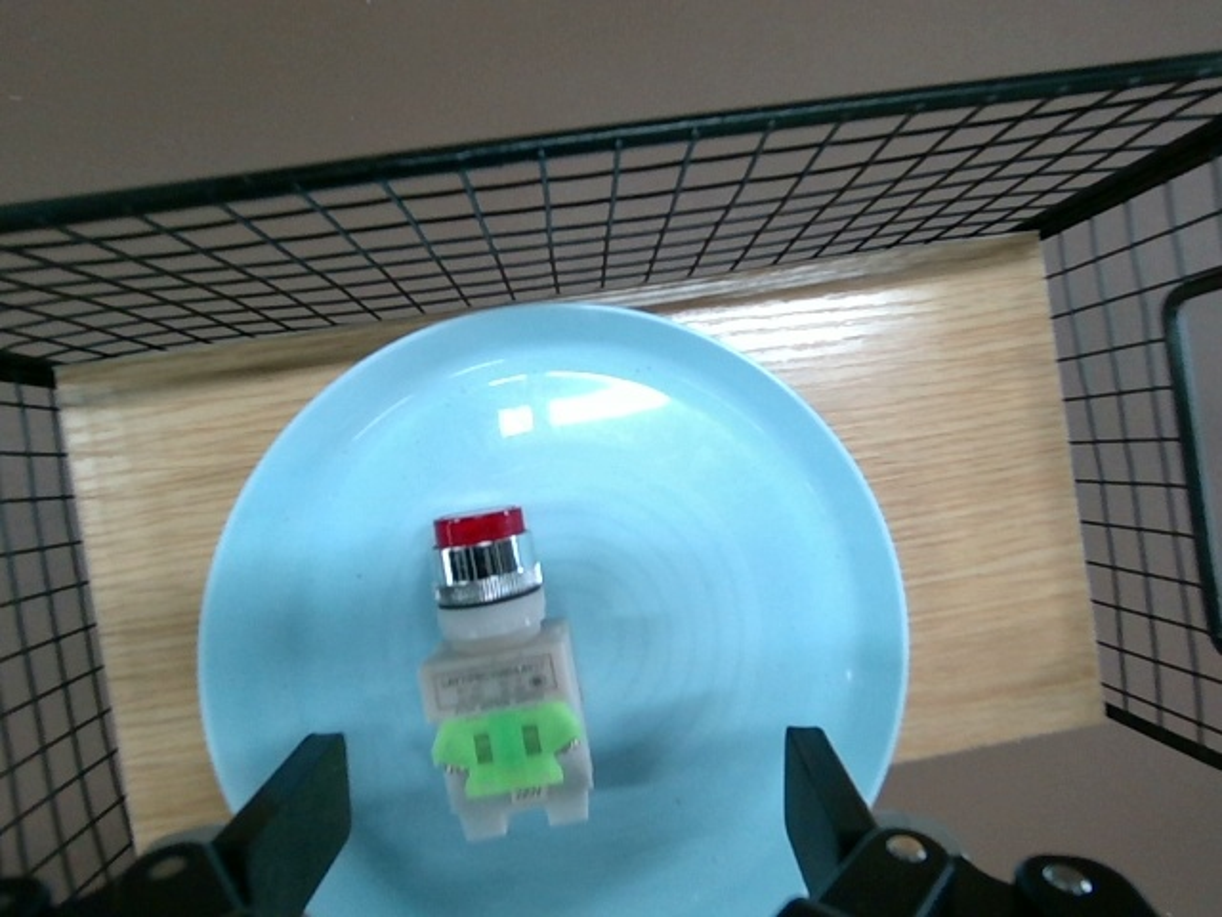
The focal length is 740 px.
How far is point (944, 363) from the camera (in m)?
0.243
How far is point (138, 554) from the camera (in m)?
0.222
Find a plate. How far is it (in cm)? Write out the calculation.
Pixel: (726, 554)
Opposite edges: (203, 610), (905, 610)
Size in the image = 905 - 203 = 702 px
Real size: about 19.5 cm
Distance = focal length * real size / size in the image = 740 * 19.5 / 702 = 20.6 cm
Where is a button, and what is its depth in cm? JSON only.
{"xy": [495, 673], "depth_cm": 19.2}
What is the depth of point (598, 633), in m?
0.220
